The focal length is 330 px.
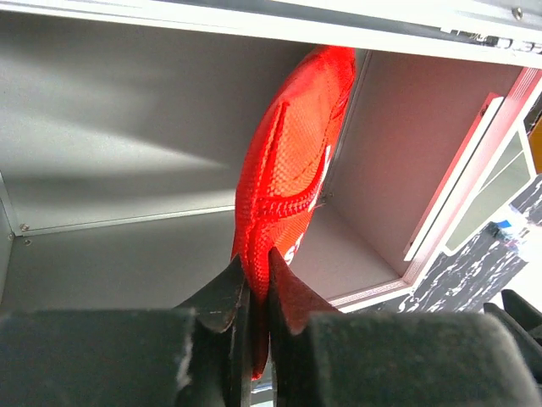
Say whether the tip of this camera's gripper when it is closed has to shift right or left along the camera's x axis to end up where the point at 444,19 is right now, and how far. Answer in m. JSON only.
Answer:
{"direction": "right", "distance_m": 0.061}

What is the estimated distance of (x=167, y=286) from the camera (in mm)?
200

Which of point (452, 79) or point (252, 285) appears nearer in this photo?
point (252, 285)

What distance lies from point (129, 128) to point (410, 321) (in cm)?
20.7

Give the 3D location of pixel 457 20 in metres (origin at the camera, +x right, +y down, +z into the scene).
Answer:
(0.065, -0.062, 0.111)

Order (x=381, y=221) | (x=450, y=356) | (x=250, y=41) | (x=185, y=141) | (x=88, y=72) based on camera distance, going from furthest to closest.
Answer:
(x=381, y=221) > (x=185, y=141) > (x=250, y=41) > (x=88, y=72) > (x=450, y=356)

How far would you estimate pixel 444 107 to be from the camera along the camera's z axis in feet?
0.632

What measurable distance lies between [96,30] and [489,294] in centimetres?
90.3

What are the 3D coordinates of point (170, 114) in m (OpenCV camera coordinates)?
(-0.060, -0.058, 0.210)

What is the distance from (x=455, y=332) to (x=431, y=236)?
0.200 m

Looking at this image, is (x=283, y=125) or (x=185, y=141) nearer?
(x=283, y=125)

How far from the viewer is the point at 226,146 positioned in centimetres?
24.1

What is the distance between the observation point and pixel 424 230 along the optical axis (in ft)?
0.694

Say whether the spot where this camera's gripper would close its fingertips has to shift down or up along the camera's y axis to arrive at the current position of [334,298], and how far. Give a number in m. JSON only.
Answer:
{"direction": "down", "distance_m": 0.041}

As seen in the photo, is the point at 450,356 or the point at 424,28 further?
the point at 424,28

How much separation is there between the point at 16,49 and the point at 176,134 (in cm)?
9.1

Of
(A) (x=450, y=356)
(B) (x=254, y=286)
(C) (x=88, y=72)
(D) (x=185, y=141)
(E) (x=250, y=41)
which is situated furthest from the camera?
(D) (x=185, y=141)

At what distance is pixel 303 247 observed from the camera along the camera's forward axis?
0.818 ft

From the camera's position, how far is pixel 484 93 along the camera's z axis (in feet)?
0.563

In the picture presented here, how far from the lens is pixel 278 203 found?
10.4 cm

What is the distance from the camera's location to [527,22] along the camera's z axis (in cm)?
12.6

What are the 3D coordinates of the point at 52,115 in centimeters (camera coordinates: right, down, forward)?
(-11.8, -5.0, 18.3)

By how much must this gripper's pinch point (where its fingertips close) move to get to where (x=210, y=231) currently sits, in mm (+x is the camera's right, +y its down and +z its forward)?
(-39, 0, 99)

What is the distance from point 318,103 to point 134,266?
6.15 inches

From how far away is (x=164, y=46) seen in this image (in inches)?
7.30

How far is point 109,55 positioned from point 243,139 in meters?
0.100

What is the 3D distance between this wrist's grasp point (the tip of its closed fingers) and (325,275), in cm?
9.5
